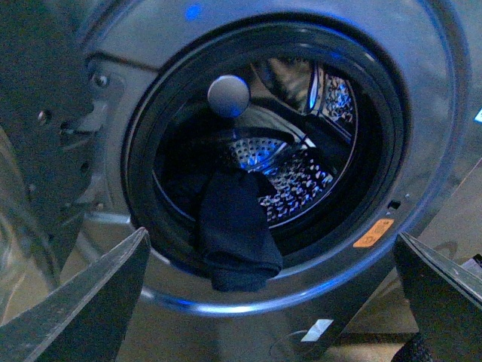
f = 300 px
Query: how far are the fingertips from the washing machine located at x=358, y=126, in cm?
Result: 38
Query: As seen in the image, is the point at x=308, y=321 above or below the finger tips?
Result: below
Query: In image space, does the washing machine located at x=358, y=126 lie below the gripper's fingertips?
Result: no
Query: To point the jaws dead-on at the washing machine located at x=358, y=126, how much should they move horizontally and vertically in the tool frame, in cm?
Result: right: 16, down: 8
